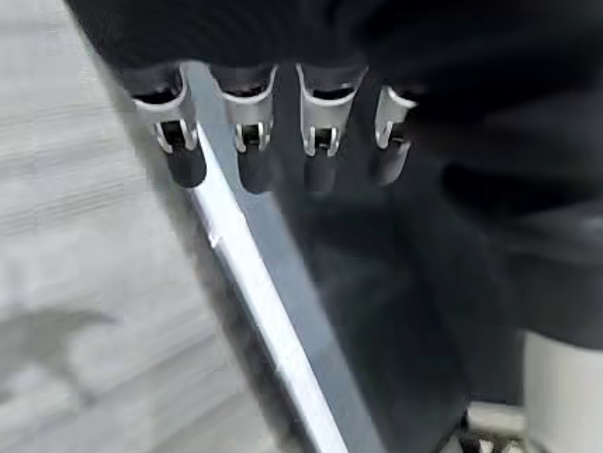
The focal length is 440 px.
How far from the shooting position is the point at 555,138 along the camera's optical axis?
1.79 inches

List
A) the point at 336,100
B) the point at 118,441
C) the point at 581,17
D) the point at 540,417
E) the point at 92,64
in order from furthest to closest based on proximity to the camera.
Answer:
the point at 92,64, the point at 118,441, the point at 336,100, the point at 540,417, the point at 581,17

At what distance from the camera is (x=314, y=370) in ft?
1.965

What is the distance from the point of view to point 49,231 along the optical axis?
1.959 ft

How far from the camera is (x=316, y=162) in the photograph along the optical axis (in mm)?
177

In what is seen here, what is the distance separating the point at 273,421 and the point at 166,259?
1.065ft

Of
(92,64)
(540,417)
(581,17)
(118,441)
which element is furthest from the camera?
(92,64)

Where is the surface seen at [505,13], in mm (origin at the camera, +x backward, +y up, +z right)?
(-45, 20, 19)

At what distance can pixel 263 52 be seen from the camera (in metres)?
0.076

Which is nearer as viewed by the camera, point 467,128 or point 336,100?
point 467,128

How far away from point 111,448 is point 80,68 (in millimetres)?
535

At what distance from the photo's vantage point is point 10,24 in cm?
63.6

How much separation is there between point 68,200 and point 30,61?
19.2 cm

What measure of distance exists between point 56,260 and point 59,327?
8.8 cm

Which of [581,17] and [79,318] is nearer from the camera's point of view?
[581,17]

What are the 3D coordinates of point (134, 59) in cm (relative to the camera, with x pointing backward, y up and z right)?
(-8.4, 2.9, -3.0)

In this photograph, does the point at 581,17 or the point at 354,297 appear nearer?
the point at 581,17

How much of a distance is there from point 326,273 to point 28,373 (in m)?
0.410

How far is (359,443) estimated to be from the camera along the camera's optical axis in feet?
2.017

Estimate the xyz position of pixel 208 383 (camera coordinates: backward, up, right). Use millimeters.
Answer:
(-667, -247, -146)

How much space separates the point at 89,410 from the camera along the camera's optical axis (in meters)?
0.565

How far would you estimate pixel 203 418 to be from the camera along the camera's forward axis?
649mm

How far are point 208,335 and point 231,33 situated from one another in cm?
66.2
